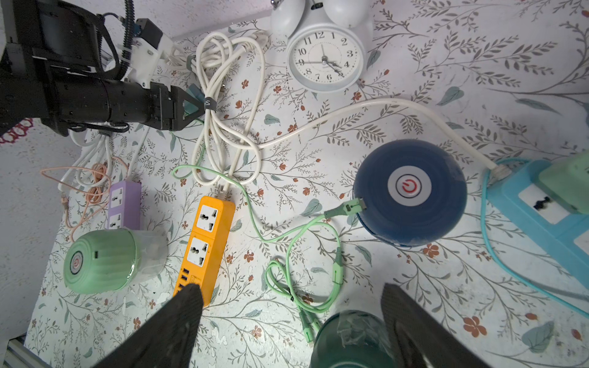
(1) Test item: indicate whether the mint green grinder at pixel [111, 258] is located left or right of the gripper. Tell me briefly.
Solution: Hmm, left.
(2) Test item: indicate whether the orange power strip at pixel [205, 248] is located left or right of the gripper. Tell me briefly.
Solution: Hmm, left.
(3) In the direction the gripper is pointing, how far off is the orange power strip at pixel [205, 248]? Use cm. No need to be exact. Tell me briefly.
Solution: The orange power strip at pixel [205, 248] is 18 cm ahead.
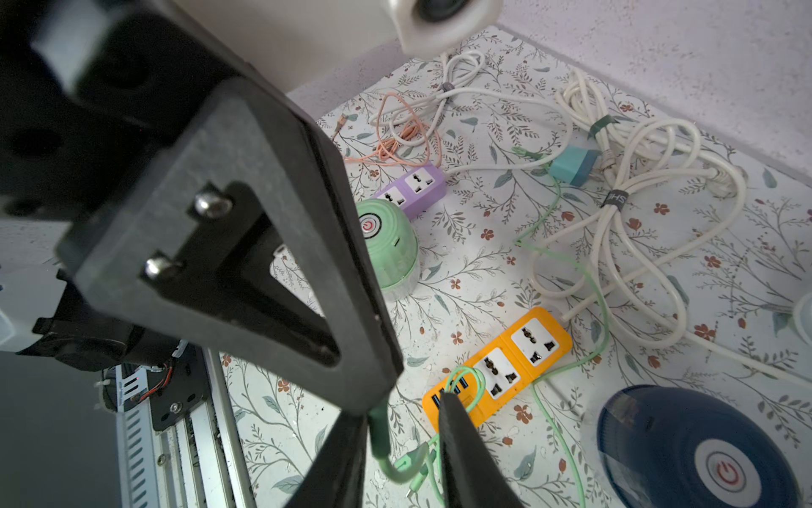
(4) Test item: indicate whether the purple power strip at pixel [415, 191] is located left or right of the gripper. Tell me briefly.
Solution: Hmm, right.
(5) Test item: indicate whether the orange power strip at pixel [534, 343] is located left or right of the gripper. Tell me briefly.
Solution: Hmm, right.
(6) In the direction the gripper is pointing, how far off is the mint green grinder at pixel [390, 237]? Use cm. No need to be exact. Tell me briefly.
Solution: The mint green grinder at pixel [390, 237] is 19 cm ahead.
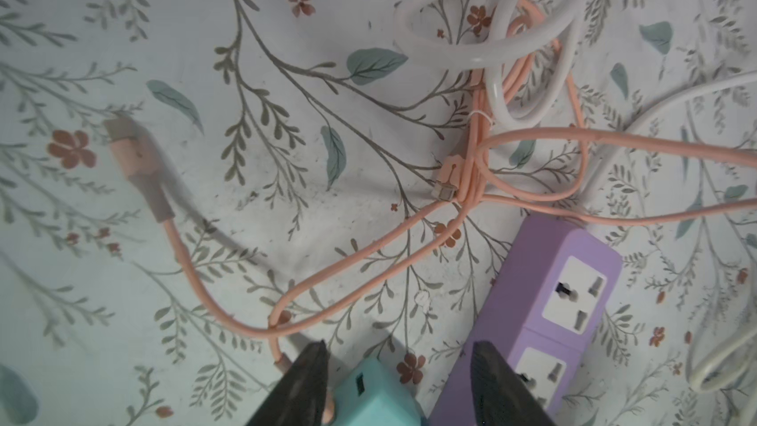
(7) Test item: indicate whether the purple power strip at pixel [556, 254] is located left or right of the gripper. Tell me briefly.
Solution: Hmm, right.
(8) In the direction the gripper is pointing, how far off is the purple power strip at pixel [556, 254]? Use cm. No need to be exact. Tell me briefly.
Solution: The purple power strip at pixel [556, 254] is 5 cm ahead.
